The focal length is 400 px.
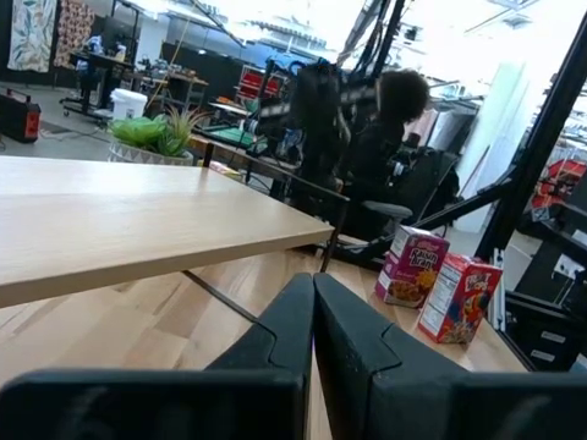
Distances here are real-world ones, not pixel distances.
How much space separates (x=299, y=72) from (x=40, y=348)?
44.0 cm

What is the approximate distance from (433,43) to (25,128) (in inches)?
165.09

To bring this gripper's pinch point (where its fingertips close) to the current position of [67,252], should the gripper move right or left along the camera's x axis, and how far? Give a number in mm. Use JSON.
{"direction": "left", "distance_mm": 125}

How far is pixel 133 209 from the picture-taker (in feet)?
0.943

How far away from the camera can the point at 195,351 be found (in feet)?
1.275

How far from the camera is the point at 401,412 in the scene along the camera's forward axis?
4.9 cm

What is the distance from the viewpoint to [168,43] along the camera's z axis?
453.2 centimetres

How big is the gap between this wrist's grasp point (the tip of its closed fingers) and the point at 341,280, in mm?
578

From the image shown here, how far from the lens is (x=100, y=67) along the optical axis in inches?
183.97

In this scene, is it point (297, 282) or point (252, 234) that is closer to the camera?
point (297, 282)

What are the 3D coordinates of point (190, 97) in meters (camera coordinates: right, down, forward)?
(-1.223, -1.450, 4.639)

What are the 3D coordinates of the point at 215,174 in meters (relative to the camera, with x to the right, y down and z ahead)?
(-0.094, -0.055, 0.478)

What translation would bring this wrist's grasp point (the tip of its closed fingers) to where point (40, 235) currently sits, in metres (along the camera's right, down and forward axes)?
(-0.144, -0.012, 0.101)

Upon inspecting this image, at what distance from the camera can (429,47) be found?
14.459 feet

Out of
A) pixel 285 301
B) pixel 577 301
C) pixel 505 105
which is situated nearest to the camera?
pixel 285 301

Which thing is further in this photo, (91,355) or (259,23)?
(259,23)

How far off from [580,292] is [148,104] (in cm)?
484.1

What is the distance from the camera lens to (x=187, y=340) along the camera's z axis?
0.402 meters

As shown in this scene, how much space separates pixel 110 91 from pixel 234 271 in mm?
5044

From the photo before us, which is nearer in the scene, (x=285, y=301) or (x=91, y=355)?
(x=285, y=301)

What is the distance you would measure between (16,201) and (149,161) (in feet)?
1.183

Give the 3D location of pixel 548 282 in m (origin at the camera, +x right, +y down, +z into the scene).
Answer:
(2.196, 0.544, 3.462)

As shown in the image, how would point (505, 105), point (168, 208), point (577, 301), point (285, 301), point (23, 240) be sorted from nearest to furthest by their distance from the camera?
1. point (285, 301)
2. point (23, 240)
3. point (168, 208)
4. point (577, 301)
5. point (505, 105)

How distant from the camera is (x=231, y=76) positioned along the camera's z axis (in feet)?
14.771

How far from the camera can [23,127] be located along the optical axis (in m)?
3.402

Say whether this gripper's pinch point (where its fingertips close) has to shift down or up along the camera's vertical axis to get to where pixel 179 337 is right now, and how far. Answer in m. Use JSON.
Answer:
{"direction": "down", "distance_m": 0.101}

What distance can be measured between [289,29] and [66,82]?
2779mm
